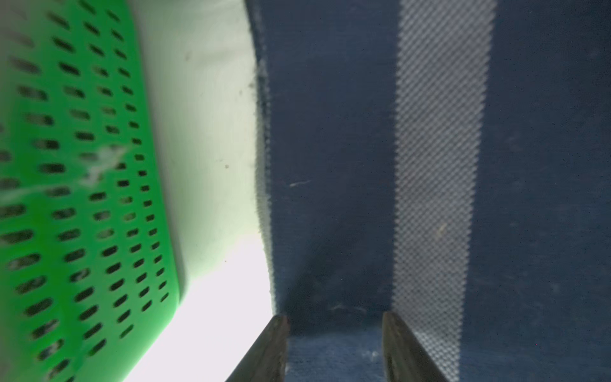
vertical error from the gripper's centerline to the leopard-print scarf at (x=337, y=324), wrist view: Leopard-print scarf not found
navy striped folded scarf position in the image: (x=330, y=131)
